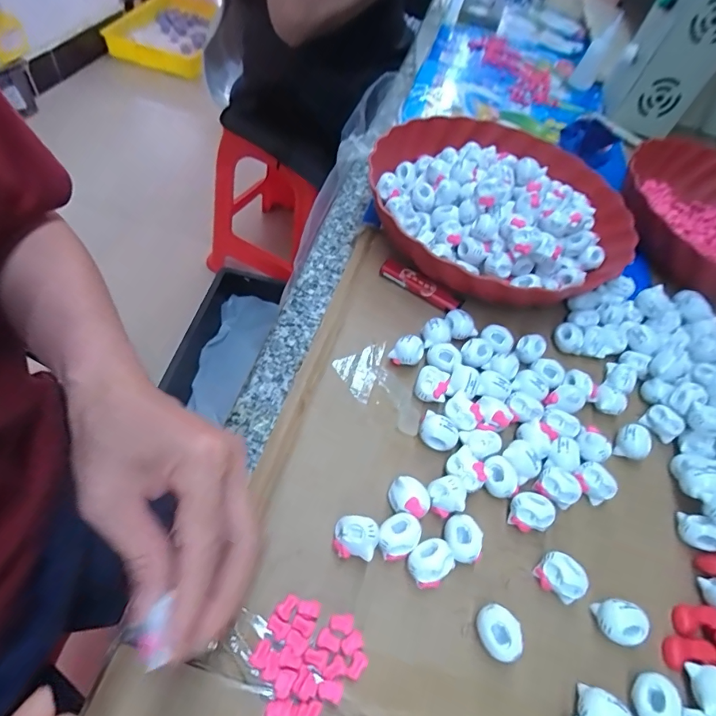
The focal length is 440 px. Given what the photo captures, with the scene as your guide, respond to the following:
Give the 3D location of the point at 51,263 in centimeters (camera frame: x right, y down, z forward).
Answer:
(-19.8, -6.1, 28.5)

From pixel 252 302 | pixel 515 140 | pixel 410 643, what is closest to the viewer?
pixel 410 643

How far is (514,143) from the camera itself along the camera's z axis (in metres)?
0.452

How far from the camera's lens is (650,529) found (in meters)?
0.295

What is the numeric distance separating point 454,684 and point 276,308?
0.989 meters

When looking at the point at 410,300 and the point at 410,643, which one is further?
the point at 410,300

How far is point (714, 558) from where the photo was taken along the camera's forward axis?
0.276 metres

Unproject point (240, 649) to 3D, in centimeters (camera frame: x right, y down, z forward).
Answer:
(-5.9, 14.5, 22.0)

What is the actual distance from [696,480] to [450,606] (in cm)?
18.8

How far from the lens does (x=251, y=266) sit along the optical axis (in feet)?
3.937

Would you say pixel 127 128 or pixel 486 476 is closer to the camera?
pixel 486 476

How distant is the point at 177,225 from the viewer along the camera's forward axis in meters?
1.626

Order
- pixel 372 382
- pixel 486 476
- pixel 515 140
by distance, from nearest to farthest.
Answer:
pixel 486 476 → pixel 372 382 → pixel 515 140

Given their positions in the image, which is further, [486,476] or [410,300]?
[410,300]

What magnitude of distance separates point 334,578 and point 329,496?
4.8cm

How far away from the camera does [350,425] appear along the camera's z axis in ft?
0.994

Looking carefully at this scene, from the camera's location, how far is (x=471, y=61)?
2.144 ft

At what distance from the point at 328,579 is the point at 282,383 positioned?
13.3cm

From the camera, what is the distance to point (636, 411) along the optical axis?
350mm

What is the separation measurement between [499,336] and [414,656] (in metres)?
0.223

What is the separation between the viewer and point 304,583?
243 mm

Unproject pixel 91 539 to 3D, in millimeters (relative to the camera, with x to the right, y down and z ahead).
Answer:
(-209, 142, 345)
